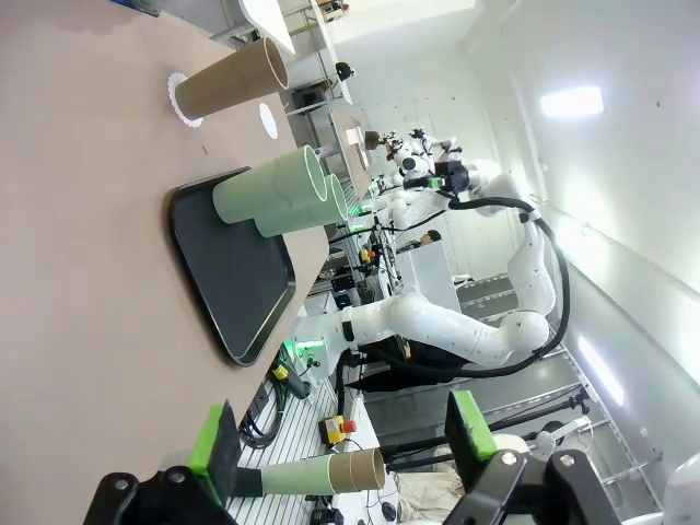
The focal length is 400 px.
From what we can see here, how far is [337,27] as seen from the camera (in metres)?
3.526

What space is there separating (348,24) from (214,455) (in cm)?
420.2

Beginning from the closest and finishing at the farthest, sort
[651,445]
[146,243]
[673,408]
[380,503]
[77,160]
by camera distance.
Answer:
[77,160], [146,243], [380,503], [673,408], [651,445]

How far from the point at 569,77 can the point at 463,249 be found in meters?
3.157

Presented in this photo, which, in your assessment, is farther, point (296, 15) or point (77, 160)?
point (296, 15)

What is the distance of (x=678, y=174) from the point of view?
179.0cm

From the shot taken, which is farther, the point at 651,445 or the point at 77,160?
the point at 651,445

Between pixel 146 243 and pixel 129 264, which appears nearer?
pixel 129 264

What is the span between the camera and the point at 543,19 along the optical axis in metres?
2.679

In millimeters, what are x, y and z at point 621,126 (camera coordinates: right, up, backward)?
(1972, 1004, -2252)

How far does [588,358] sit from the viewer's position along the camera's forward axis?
3467 mm

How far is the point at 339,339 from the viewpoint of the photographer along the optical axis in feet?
3.531

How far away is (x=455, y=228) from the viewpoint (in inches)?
213.79

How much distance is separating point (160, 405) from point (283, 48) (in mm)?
1435

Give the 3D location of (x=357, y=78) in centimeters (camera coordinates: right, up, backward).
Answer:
(12.9, 261.6, -512.3)

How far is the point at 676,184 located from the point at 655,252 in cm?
59.2

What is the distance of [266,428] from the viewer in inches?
32.53

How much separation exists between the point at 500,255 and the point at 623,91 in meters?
3.627

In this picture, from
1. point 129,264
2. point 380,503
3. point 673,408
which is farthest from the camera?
point 673,408

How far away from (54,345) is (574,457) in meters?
0.338

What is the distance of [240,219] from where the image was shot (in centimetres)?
58.5

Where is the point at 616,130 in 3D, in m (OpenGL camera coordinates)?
(1.974, 0.993, -2.329)

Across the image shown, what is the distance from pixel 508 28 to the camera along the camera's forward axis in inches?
133.43
